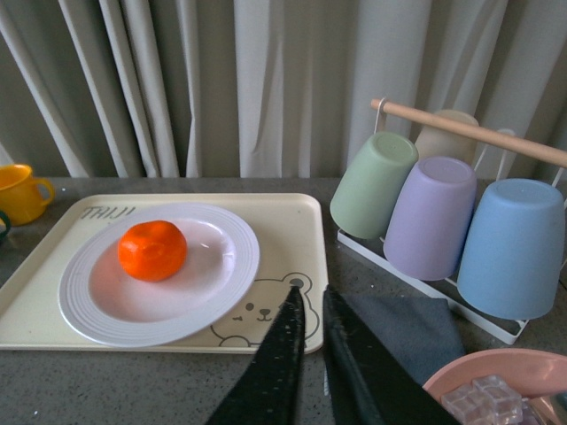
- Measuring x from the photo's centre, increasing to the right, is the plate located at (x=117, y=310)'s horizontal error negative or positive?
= negative
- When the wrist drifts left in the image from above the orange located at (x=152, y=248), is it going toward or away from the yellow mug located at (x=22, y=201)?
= toward
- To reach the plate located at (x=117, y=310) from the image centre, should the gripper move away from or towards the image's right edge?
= away from
